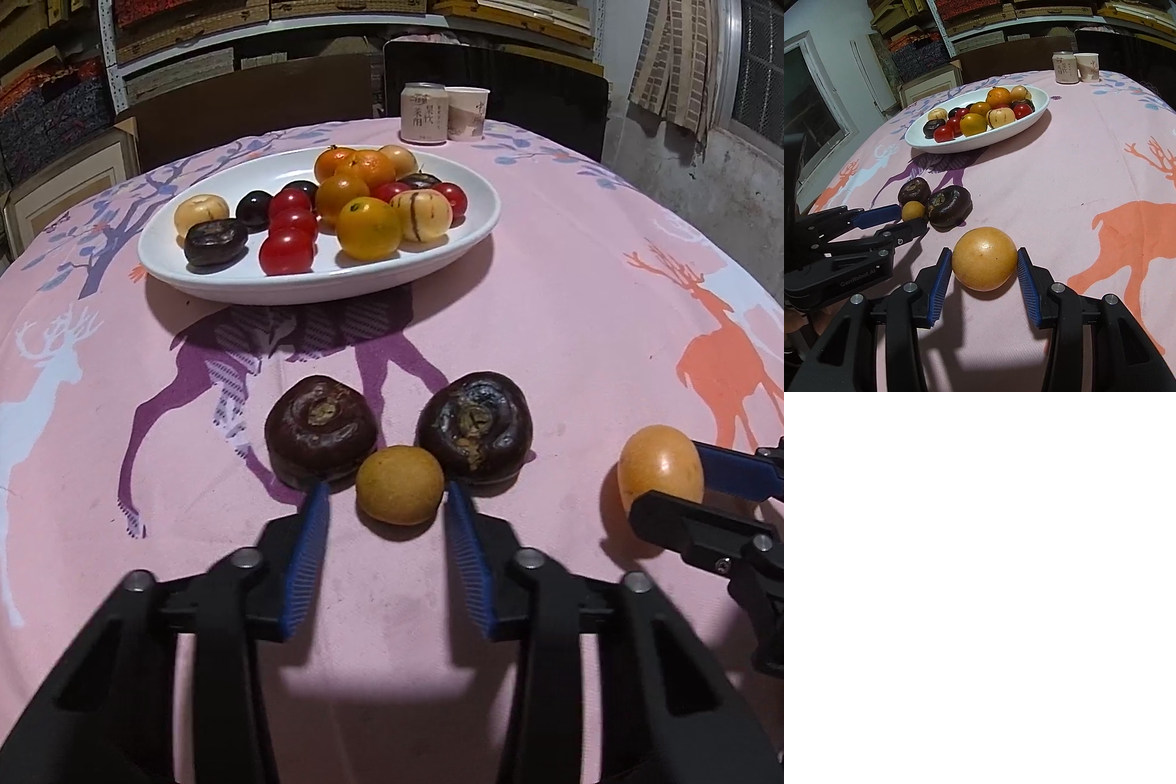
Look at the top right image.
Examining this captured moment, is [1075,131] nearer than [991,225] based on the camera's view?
No

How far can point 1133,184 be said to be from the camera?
0.446ft

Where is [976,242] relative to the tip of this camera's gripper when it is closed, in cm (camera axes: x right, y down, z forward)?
(-0.7, -1.5, -1.6)

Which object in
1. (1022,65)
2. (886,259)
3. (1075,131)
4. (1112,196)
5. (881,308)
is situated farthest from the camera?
(1022,65)

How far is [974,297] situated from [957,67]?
148.8 centimetres

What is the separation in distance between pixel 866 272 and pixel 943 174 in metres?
0.169

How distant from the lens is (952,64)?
1.154 metres

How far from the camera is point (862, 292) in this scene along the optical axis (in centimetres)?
14.7

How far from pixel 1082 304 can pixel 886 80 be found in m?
1.924

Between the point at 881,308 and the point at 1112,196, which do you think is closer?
the point at 881,308

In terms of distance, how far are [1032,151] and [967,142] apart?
79mm

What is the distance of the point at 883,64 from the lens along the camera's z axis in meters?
1.228

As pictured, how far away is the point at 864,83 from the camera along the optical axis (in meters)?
1.132

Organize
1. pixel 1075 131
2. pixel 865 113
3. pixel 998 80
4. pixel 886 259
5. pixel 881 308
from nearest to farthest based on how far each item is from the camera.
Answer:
pixel 881 308, pixel 886 259, pixel 1075 131, pixel 998 80, pixel 865 113

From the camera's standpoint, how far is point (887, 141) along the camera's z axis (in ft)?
1.419

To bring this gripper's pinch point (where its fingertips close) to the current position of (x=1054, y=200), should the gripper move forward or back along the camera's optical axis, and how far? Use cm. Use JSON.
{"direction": "forward", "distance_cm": 3.0}

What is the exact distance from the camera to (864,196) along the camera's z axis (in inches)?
10.98

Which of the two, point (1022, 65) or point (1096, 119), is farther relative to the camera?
point (1022, 65)

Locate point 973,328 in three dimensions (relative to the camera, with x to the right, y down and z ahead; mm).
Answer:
(-5, 90, 103)

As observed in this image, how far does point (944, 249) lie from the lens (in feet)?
0.381

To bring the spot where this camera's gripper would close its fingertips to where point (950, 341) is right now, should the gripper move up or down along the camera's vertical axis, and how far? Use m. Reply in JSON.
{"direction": "down", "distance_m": 0.058}

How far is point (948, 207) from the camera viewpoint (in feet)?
0.546

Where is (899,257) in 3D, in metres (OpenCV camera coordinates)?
(-0.082, 0.061, 0.167)

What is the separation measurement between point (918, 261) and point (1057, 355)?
0.143 meters

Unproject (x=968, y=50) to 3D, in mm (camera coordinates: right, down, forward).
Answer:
(-101, -1133, 1110)

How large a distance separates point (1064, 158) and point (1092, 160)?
0.107ft

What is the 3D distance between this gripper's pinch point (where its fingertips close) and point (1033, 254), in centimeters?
3.5
